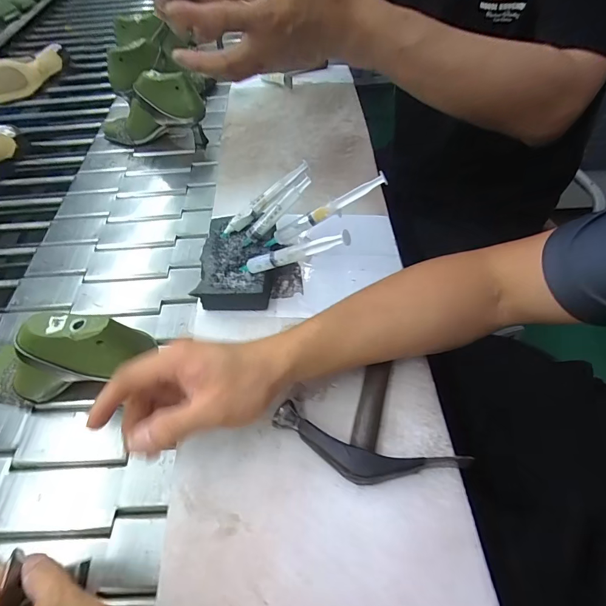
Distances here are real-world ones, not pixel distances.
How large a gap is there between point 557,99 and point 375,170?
0.247 metres

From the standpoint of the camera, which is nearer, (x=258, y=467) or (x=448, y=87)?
(x=258, y=467)

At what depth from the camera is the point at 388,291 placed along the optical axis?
1.172ft

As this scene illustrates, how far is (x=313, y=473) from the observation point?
1.080 feet

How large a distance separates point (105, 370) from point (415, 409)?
0.310 metres

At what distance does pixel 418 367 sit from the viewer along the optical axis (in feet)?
1.268

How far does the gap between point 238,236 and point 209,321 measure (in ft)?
0.368

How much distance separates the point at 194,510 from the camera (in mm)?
315

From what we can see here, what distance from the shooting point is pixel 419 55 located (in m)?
0.359

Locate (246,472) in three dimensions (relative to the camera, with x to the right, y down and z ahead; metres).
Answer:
(-0.050, 0.149, 0.330)

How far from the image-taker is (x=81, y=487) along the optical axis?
38.3 centimetres

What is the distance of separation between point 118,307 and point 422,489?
439 millimetres

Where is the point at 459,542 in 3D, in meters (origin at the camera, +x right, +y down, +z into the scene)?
(0.124, 0.190, 0.297)

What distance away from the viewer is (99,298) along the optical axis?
0.524 meters

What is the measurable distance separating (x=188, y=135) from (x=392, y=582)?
2.489ft

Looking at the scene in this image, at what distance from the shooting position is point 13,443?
0.414 m

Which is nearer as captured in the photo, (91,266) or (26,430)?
(26,430)

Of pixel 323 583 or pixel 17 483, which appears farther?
pixel 17 483

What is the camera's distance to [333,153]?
2.009 feet

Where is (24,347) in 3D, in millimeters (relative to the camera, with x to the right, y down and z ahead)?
(-267, 43, 358)

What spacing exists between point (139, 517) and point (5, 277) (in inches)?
16.92

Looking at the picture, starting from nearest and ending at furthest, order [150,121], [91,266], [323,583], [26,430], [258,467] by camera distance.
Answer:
[323,583]
[258,467]
[26,430]
[91,266]
[150,121]

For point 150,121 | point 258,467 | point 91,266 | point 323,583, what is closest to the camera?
point 323,583
